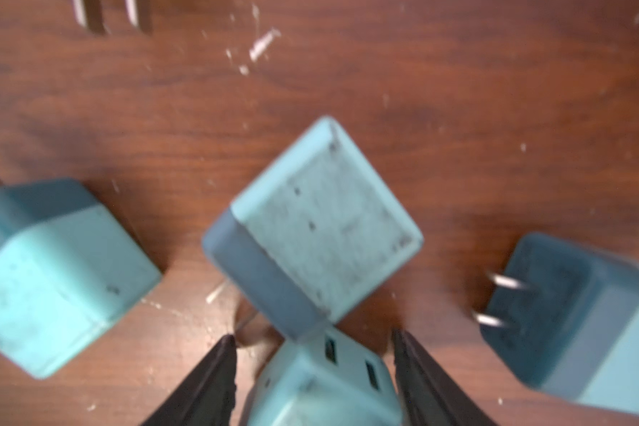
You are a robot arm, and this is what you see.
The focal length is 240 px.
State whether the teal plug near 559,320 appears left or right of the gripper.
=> The teal plug near 559,320 is positioned to the gripper's right.
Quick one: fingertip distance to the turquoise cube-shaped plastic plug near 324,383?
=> The separation between the fingertips and the turquoise cube-shaped plastic plug near 324,383 measures 2.8 centimeters.
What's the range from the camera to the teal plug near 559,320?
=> The distance from the camera to the teal plug near 559,320 is 6.8 centimeters.
